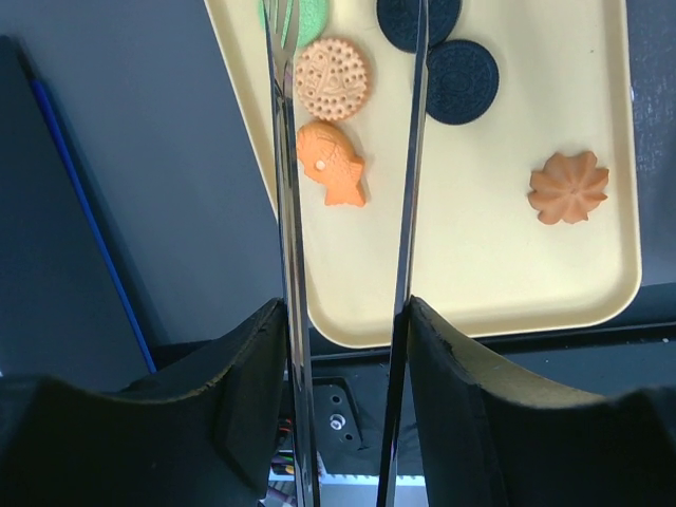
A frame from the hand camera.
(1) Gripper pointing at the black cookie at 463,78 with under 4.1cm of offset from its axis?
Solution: No
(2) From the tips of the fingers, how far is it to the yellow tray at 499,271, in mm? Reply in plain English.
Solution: The distance separating the yellow tray at 499,271 from the fingertips is 165mm.
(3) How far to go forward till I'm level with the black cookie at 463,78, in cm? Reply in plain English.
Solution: Projected onto the approach axis, the distance from the fingertips to the black cookie at 463,78 comes to 14.3cm.
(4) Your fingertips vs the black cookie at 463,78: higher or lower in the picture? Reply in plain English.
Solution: In the picture, the fingertips appear lower than the black cookie at 463,78.
